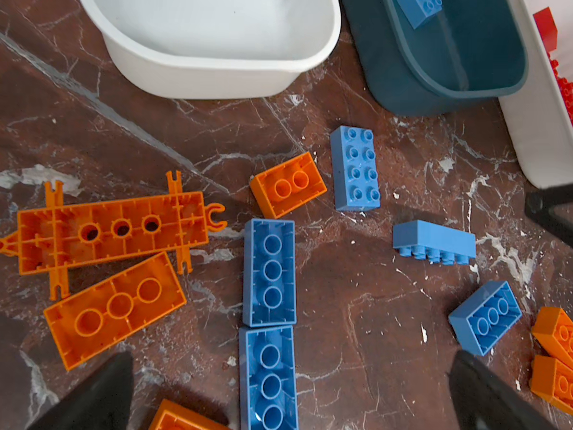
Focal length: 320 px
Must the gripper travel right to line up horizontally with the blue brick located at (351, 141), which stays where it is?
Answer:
yes
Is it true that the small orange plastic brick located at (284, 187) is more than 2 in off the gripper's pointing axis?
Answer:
no
